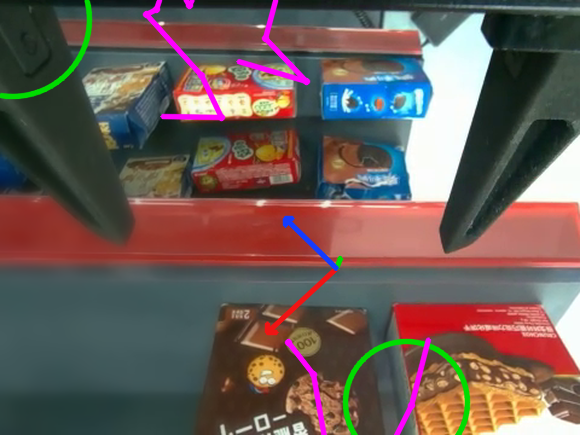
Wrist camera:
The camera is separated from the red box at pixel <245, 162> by 53.5 cm.
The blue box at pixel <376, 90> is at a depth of 46.1 cm.
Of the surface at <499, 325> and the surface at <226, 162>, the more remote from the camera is the surface at <226, 162>.
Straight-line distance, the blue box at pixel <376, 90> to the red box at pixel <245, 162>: 19.4 cm.
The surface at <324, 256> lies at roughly 22.2 cm from the camera.
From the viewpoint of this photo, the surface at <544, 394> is 19.1 cm away.
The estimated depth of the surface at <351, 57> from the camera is 50.4 cm.
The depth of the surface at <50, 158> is 9.3 cm.
